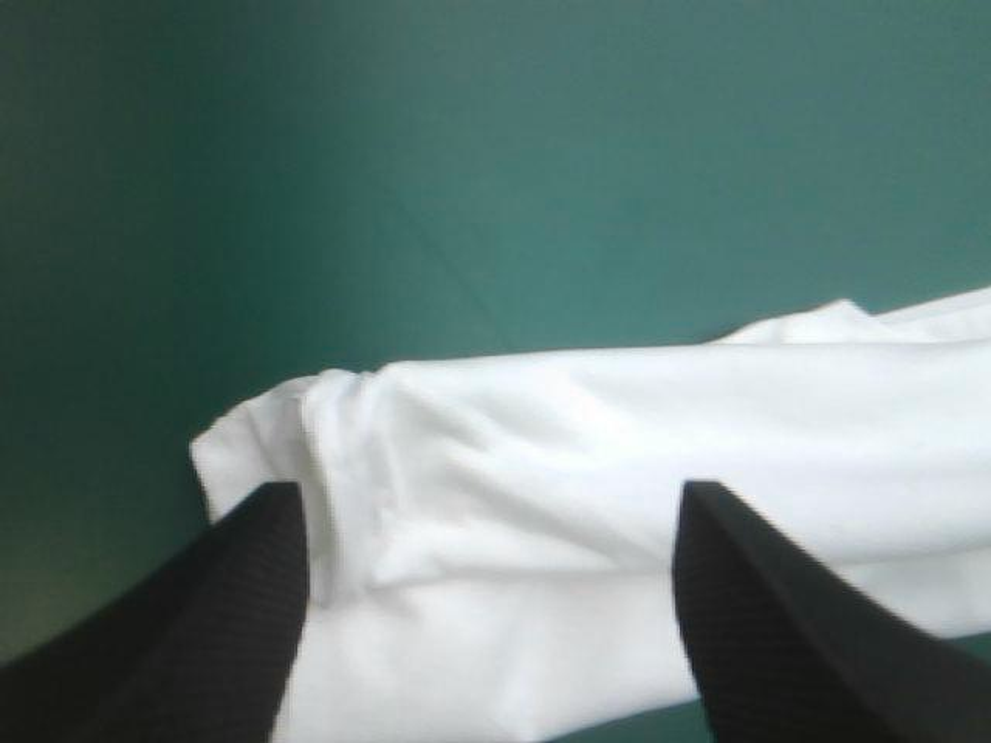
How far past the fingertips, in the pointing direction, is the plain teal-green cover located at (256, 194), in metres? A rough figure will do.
roughly 0.18 metres
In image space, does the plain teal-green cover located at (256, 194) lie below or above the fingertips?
above
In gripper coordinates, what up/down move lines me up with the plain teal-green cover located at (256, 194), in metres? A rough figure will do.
0.02 metres up
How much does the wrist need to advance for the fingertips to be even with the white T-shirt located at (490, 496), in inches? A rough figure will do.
roughly 5 inches
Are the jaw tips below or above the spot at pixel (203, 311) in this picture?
below
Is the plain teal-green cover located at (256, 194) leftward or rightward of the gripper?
left
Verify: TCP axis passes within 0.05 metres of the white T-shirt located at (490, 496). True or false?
false
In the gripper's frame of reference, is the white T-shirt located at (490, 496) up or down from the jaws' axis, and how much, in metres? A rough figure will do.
0.08 metres down
